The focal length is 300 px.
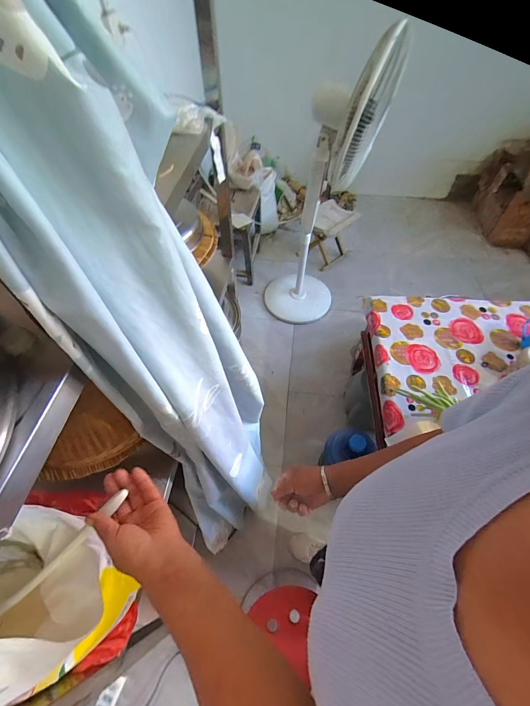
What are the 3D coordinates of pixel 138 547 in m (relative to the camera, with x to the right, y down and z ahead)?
(-0.138, 0.213, 0.329)

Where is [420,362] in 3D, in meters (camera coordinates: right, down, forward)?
(0.525, 0.033, 1.016)

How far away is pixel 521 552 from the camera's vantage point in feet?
0.57

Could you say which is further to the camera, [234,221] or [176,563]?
[234,221]

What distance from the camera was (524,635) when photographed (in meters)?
0.15

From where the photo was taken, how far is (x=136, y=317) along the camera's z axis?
12.79 inches

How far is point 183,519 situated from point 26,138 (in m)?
1.14

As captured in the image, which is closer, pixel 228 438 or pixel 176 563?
pixel 176 563

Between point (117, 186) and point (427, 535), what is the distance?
357 millimetres

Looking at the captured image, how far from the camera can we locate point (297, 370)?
1.62 meters

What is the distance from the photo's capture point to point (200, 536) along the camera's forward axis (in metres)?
1.07

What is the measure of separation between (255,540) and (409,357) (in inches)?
35.61

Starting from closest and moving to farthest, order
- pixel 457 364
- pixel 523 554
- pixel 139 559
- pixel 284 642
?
1. pixel 523 554
2. pixel 139 559
3. pixel 284 642
4. pixel 457 364

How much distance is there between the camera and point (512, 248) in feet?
7.16

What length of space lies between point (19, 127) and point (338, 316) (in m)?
1.74

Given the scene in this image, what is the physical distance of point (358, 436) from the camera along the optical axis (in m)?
1.03

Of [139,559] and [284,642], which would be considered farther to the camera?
[284,642]

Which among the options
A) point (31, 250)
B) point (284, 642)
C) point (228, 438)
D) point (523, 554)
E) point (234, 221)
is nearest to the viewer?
point (523, 554)

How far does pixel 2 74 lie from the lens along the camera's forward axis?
0.17 m

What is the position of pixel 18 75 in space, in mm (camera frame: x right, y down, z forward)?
(-141, -159, 172)

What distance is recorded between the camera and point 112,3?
3.327 ft

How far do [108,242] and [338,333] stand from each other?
5.284 feet

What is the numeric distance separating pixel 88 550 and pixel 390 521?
385 mm
